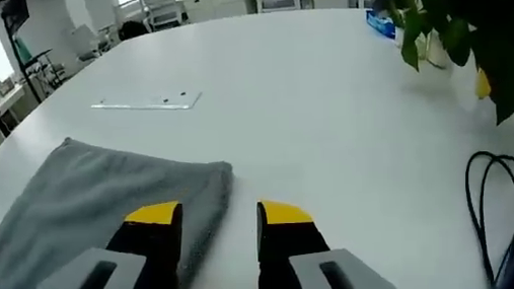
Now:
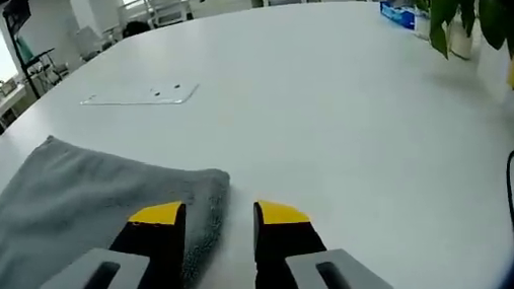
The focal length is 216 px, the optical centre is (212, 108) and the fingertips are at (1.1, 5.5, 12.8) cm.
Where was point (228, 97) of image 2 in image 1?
[229, 104]
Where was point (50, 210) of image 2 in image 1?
[80, 204]
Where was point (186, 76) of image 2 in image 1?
[187, 81]
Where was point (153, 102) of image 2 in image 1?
[162, 108]
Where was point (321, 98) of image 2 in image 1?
[308, 105]
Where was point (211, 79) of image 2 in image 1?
[211, 83]
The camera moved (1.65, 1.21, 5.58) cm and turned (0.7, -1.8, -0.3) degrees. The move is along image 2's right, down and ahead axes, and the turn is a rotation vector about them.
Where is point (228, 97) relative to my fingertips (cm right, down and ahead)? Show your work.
In image 1: (229, 104)
Lens distortion: small
With the camera's turn undone = (229, 104) rotated by (-0.7, 1.8, 0.3) degrees = (236, 107)
Parallax in y = 107 − 97 = 10 px
Pixels from centre = 107 − 108 = -1 px
Depth = (focal length × move down − pixels from centre × move ahead) / parallax = (216 × 1.21 − (-1) × 5.58) / 10 = (261.36 − (-5.58)) / 10 = 266.94 / 10 = 26.7 cm
Right of the camera = (x − centre x) × depth / focal length = (228 − 212) × 26.7 / 216 = 2.0 cm
Down from the camera = (y − centre y) × depth / focal length = (97 − 108) × 26.7 / 216 = -1.4 cm
From the fingertips = (right, down, depth) − fingertips = (2.0, -1.4, 26.7) − (1.1, 5.5, 12.8) = (0.9, -6.9, 13.9) cm
If I closed now, would that point be between the fingertips? no
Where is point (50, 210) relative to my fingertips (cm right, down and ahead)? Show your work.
In image 1: (80, 204)
Lens distortion: too large to triangulate
Depth ≈ 17.7 cm
Right of the camera ≈ -19.1 cm
Down from the camera ≈ 11.9 cm
From the fingertips = (right, down, depth) − fingertips = (-19.1, 11.9, 17.7) − (1.1, 5.5, 12.8) = (-20.2, 6.4, 4.9) cm
If I closed now, would that point be between the fingertips? no
